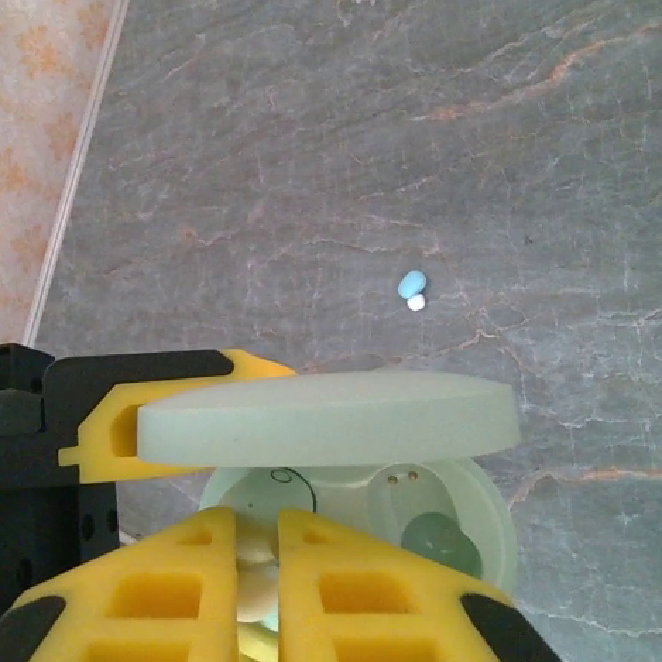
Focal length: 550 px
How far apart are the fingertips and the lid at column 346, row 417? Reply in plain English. Close to 1.5 in.
